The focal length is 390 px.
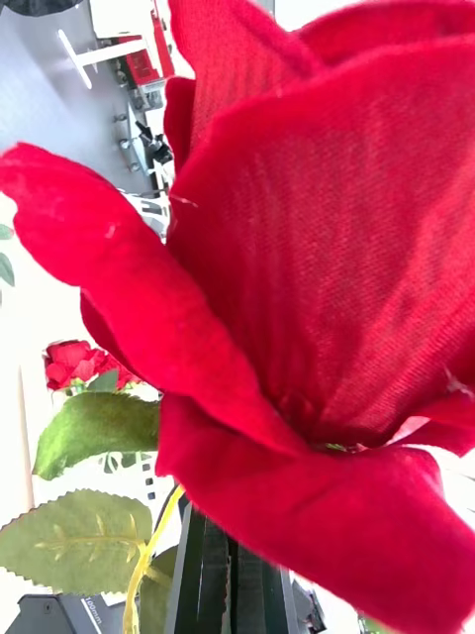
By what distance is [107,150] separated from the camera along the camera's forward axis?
4.158 m

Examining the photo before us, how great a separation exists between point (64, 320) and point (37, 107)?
287.1 cm

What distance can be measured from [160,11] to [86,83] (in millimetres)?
1917

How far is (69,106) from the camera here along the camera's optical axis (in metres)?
3.325

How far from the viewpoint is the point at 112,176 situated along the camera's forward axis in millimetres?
4130

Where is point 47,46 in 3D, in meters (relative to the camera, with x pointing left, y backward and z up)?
(1.532, -3.139, 2.221)

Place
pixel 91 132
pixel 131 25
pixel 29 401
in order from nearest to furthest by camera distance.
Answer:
pixel 29 401, pixel 91 132, pixel 131 25

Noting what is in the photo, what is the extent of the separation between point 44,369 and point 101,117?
4519 mm

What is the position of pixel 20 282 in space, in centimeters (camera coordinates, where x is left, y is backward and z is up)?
(32.0, -57.3, 5.1)

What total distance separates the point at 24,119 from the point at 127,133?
2978mm

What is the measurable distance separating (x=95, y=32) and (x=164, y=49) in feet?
3.298

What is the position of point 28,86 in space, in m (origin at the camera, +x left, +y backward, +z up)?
(1.421, -2.632, 1.583)

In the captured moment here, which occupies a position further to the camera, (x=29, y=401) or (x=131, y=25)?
(x=131, y=25)

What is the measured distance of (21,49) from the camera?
264.5 centimetres

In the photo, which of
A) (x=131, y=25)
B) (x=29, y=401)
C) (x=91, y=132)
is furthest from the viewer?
(x=131, y=25)

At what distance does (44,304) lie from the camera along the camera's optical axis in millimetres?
627

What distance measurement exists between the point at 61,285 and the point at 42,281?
0.069 m

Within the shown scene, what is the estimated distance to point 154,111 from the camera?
22.076ft

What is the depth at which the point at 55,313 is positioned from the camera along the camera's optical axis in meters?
0.657

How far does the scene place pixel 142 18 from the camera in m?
4.477

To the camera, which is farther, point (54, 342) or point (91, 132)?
point (91, 132)

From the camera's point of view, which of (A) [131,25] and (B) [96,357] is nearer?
(B) [96,357]

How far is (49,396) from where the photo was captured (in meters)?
0.536
